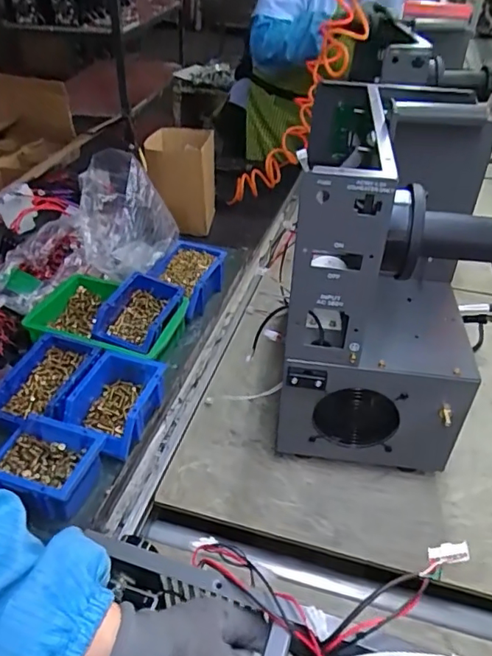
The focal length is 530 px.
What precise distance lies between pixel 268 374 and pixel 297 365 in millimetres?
288

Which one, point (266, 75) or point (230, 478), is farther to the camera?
point (266, 75)

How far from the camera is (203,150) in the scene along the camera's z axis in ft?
3.896

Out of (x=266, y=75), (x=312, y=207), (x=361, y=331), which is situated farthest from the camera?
(x=266, y=75)

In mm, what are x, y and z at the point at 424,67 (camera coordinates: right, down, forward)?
(389, -567, 1145)

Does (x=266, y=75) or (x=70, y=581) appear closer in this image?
(x=70, y=581)

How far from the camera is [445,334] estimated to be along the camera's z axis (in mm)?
727

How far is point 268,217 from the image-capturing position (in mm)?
1348

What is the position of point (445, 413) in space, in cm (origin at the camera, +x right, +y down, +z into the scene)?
(25.5, 10.9, 67.3)

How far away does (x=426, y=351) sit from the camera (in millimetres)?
675

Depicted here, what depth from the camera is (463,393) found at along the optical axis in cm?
65.4

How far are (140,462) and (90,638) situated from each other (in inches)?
18.13

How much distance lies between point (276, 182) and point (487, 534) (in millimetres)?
986

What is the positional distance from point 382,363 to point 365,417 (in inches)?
3.83

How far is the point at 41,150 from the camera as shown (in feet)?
5.911

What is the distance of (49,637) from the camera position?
306 mm

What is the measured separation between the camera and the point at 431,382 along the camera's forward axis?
65.0cm

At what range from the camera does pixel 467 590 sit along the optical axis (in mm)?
658

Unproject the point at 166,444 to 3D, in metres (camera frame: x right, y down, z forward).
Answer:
(-0.124, 0.180, 0.816)

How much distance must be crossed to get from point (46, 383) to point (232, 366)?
318mm

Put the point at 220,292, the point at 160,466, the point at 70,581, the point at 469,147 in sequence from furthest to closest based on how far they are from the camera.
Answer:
the point at 220,292 → the point at 160,466 → the point at 469,147 → the point at 70,581

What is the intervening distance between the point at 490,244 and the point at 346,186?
0.613ft

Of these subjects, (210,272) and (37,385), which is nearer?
(37,385)
